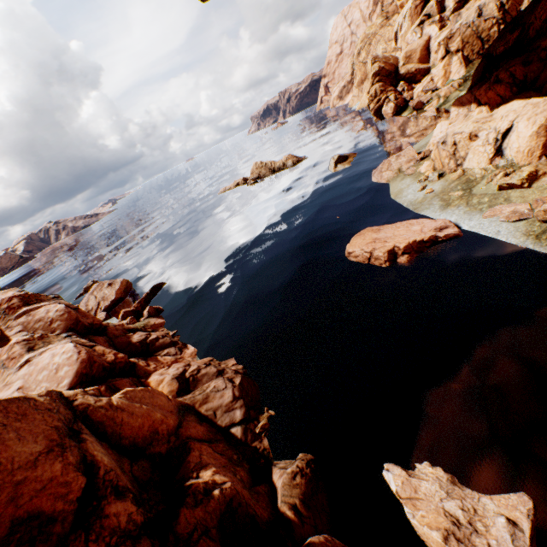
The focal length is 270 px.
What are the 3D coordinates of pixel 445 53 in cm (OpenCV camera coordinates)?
(2247, -2872, 3569)

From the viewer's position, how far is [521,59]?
13875mm

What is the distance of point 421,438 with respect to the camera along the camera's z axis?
278 inches

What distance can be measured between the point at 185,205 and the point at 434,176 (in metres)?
50.1

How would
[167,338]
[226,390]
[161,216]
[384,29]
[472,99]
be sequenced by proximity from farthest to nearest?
[384,29]
[161,216]
[472,99]
[167,338]
[226,390]

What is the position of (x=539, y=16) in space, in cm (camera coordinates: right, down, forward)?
(1293, -1247, 1328)

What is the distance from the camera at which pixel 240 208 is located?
35.2m

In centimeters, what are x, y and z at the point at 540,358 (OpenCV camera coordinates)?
(723, 230, 740)

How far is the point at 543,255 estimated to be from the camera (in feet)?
32.9

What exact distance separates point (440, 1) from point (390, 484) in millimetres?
56355

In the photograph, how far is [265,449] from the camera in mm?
8461

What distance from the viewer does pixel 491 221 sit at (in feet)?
40.2

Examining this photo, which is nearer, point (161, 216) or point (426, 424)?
point (426, 424)

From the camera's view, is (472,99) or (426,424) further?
(472,99)

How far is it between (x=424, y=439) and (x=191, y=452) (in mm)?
5976

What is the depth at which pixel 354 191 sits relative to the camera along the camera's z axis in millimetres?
23266

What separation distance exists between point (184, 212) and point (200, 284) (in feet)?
113

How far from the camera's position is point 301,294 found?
14.4 metres

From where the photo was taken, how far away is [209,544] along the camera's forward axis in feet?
15.5

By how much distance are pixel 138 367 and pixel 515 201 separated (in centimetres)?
1792

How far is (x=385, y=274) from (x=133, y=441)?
448 inches

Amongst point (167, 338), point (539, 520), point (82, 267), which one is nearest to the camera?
point (539, 520)

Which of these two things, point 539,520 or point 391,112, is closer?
point 539,520
